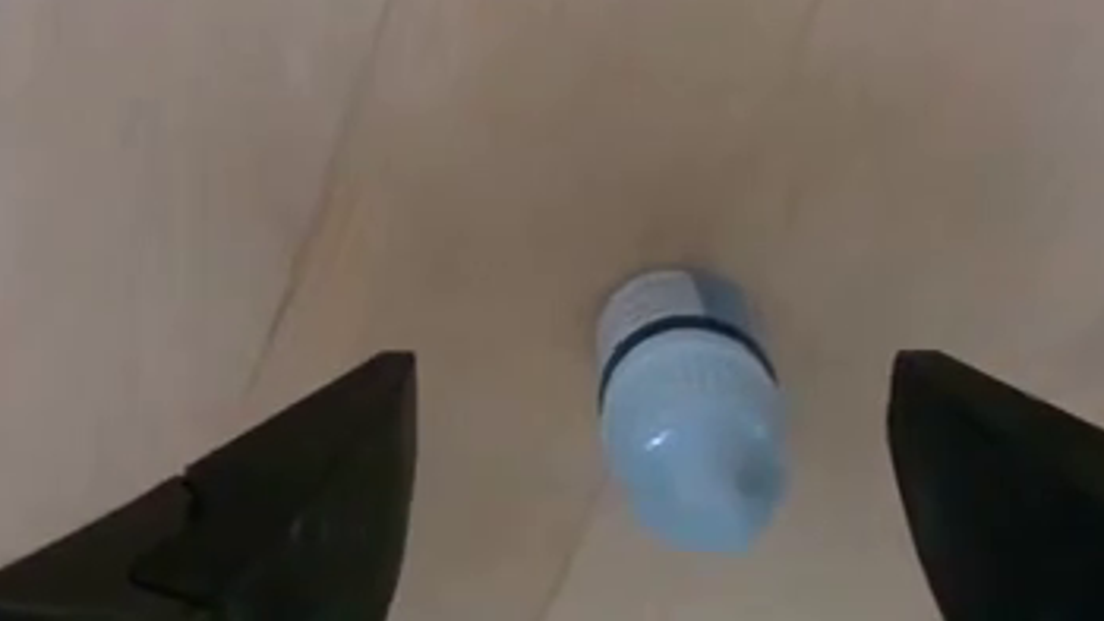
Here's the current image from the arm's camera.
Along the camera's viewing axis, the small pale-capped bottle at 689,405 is 0.101 meters out.
